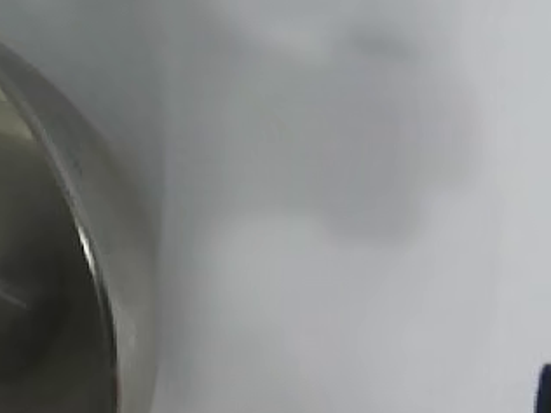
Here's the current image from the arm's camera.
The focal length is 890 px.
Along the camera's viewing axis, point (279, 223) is 26.9 cm out.
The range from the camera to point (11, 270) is 28.2 cm.
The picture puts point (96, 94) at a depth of 28.1 cm.
